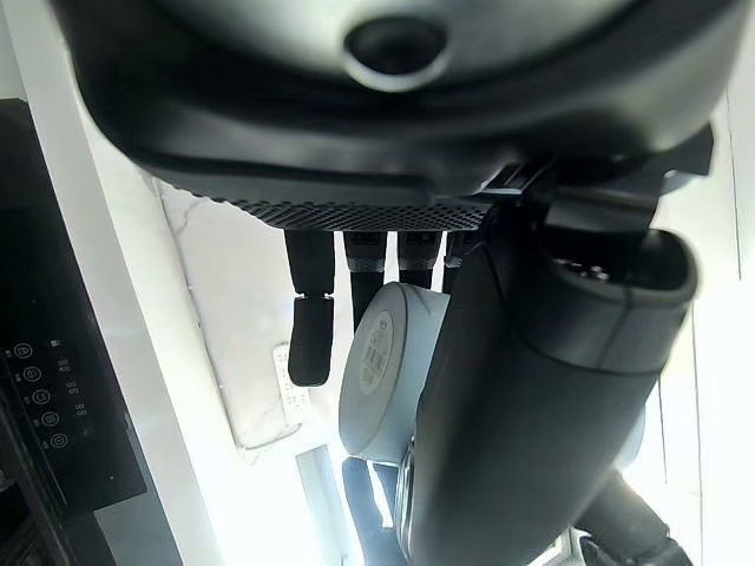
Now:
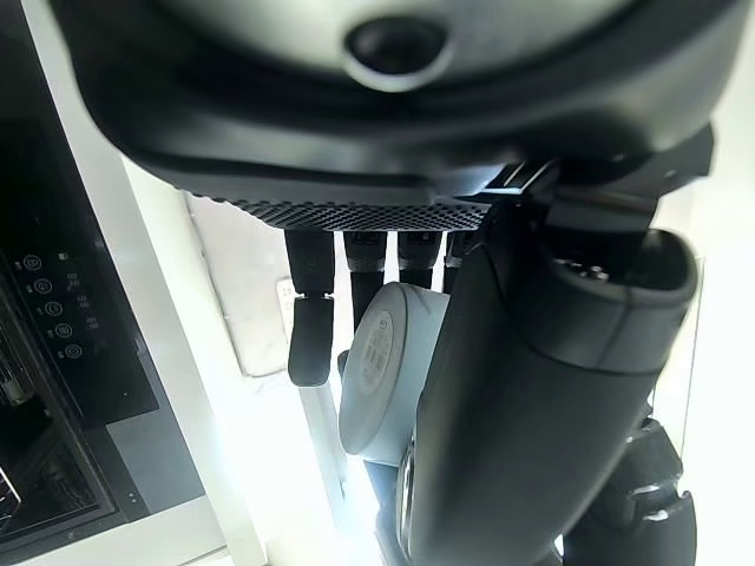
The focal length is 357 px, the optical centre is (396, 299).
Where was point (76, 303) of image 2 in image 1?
[65, 390]
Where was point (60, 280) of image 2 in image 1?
[50, 366]
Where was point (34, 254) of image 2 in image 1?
[26, 342]
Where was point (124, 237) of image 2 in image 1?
[119, 322]
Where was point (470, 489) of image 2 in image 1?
on the gripper
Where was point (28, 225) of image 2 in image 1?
[22, 315]
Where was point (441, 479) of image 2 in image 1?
on the gripper
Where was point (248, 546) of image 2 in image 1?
out of view
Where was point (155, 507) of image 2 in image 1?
out of view
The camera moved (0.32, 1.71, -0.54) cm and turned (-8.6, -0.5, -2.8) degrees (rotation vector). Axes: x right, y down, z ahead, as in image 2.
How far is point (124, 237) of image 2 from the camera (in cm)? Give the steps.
In image 1: (119, 322)
Lens distortion: small
Without the rotation = (119, 322) rotated by (8.6, 0.5, 2.8) degrees = (123, 255)
Disparity in y = 255 - 237 = 18 px
Pixels from centre = 255 - 299 = -44 px
Depth = (focal length * move down - pixels from centre * move ahead) / disparity = (357 * 1.71 - (-44) * (-0.54)) / 18 = (610.47 - 23.76) / 18 = 586.71 / 18 = 32.6 cm
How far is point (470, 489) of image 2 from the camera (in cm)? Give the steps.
In image 1: it moves with the camera, so can't triangulate
Estimated depth: about 6.3 cm
